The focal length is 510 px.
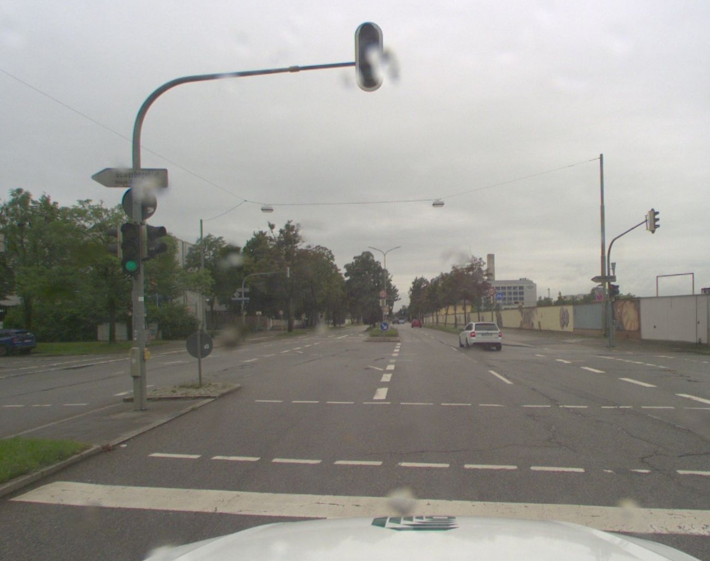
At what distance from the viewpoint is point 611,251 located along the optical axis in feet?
82.6

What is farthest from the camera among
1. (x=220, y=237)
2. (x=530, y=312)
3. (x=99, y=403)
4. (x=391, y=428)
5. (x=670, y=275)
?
(x=220, y=237)

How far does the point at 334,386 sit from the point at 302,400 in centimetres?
205

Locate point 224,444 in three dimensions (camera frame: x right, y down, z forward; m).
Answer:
(-1.57, 2.00, 6.38)

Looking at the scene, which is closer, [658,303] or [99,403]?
[99,403]

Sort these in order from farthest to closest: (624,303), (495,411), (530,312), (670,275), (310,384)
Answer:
(530,312)
(624,303)
(670,275)
(310,384)
(495,411)

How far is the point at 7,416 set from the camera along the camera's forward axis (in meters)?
9.88

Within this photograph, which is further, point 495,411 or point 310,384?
point 310,384

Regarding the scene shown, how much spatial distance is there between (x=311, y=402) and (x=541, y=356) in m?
14.0

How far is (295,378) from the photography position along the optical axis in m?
13.6

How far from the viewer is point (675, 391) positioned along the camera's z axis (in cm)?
991

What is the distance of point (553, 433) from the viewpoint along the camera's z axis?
648cm

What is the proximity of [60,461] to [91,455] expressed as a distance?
47 centimetres

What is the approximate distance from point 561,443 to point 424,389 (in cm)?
512

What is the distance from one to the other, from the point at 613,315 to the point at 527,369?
714 inches

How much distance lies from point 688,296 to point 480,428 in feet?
72.2

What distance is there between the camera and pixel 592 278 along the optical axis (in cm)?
2535

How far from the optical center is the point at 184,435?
713 cm

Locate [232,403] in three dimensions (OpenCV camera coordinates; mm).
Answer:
(-2190, 2232, 9556)

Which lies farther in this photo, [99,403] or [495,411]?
[99,403]

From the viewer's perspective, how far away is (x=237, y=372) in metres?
16.2

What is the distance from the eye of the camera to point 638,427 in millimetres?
6754

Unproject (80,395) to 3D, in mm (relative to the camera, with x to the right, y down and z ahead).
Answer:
(-6317, 2671, 12543)
